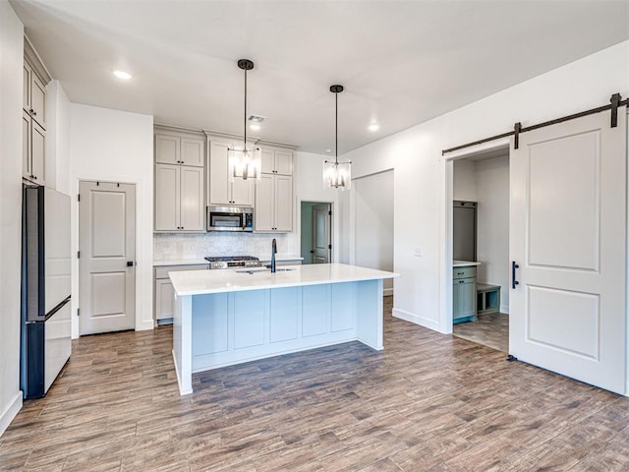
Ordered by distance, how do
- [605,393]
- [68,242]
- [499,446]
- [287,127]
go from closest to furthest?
[499,446], [605,393], [68,242], [287,127]

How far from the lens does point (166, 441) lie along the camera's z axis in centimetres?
208

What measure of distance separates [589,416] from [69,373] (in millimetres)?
4363

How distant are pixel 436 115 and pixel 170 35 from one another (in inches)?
129

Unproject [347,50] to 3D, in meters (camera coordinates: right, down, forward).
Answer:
(0.28, -1.59, 2.79)

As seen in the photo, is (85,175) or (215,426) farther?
(85,175)

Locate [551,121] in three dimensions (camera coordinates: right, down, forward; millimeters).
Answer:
(2263, -1092, 3102)

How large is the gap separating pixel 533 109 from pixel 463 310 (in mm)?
2816

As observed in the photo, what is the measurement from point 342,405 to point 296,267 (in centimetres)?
178

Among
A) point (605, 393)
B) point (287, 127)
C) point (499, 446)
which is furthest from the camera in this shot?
point (287, 127)

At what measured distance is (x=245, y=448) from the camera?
202cm

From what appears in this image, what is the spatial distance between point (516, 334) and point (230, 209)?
424cm

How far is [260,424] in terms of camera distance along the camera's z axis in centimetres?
227

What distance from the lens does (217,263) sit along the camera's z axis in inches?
190

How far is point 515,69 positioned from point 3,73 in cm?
414

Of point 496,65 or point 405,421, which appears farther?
point 496,65

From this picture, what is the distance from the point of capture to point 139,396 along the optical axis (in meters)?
2.64

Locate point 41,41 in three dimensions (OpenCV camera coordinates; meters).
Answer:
(-2.28, -1.62, 2.72)

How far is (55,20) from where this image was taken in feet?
8.03

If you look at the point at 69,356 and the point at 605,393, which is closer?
the point at 605,393

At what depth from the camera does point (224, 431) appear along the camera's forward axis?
2.19 m

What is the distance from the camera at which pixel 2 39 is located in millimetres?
2158

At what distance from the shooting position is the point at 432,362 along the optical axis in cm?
335
